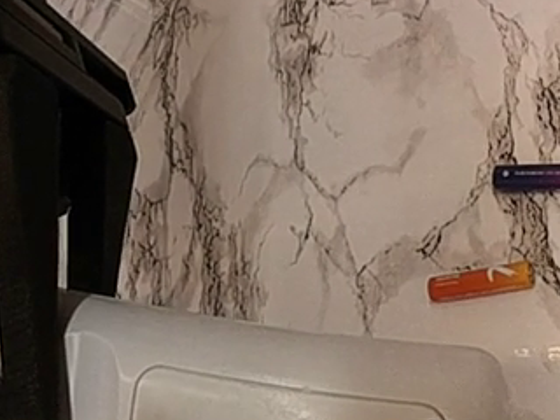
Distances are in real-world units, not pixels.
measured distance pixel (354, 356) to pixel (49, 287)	0.061 m
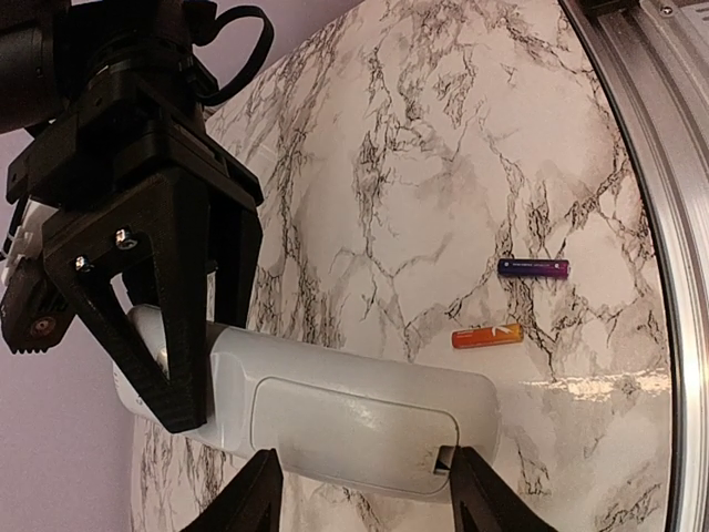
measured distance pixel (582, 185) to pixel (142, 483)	0.678 m
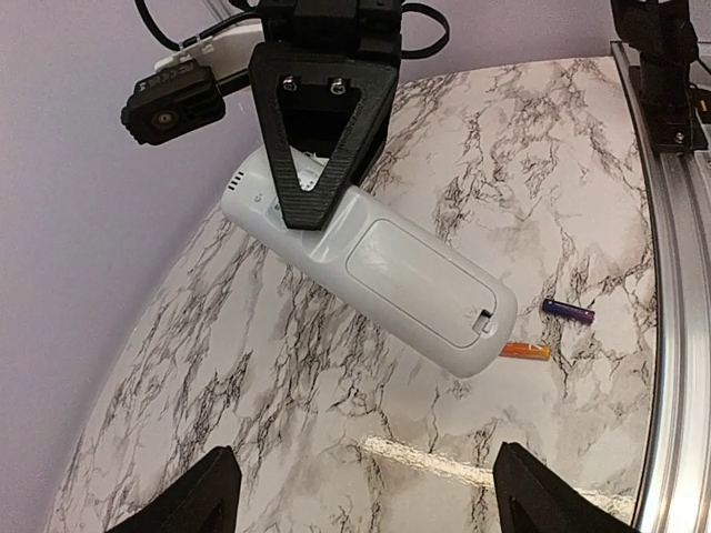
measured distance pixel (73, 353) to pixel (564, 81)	0.893 m
